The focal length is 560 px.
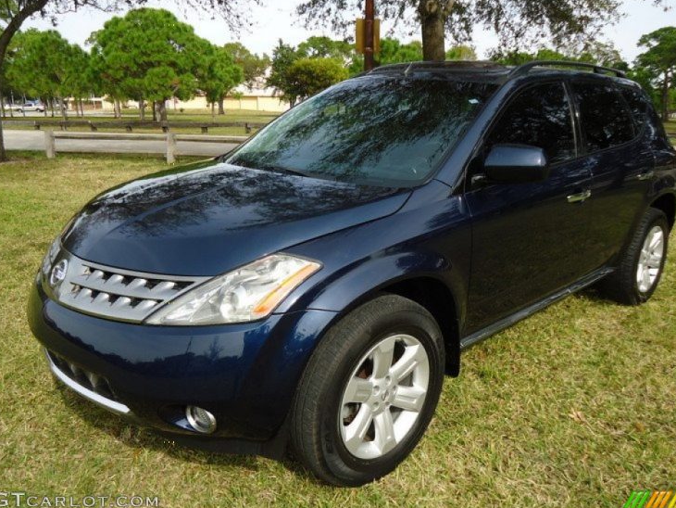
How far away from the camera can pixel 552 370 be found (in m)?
3.40

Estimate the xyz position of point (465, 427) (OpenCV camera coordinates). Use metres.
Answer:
(0.64, 0.87, 2.81)

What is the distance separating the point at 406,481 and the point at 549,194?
1705 mm

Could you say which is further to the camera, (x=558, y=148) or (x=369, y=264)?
(x=558, y=148)

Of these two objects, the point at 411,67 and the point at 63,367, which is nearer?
the point at 63,367

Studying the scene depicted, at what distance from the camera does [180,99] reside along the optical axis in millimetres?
43884

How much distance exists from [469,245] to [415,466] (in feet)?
3.42

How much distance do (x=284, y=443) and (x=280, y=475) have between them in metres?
0.41

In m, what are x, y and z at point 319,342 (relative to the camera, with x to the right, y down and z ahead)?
(-0.07, 0.32, 2.06)

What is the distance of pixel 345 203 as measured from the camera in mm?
2364

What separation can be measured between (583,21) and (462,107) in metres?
12.3

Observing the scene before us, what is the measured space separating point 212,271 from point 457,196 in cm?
120

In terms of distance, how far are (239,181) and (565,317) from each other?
8.87ft

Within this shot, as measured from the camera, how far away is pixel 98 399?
2.20 meters

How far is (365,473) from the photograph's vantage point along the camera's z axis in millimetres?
2339

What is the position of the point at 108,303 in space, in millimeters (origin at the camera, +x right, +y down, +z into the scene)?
(-854, 185, 2118)

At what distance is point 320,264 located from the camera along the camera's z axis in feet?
6.86

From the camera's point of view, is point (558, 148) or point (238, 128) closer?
point (558, 148)

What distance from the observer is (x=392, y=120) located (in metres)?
3.04

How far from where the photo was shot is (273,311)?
1993 millimetres

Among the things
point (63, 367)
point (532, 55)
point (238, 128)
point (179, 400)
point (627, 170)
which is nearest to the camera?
point (179, 400)

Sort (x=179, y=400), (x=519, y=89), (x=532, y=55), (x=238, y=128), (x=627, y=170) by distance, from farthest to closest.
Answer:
(x=238, y=128)
(x=532, y=55)
(x=627, y=170)
(x=519, y=89)
(x=179, y=400)

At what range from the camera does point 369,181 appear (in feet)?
8.67
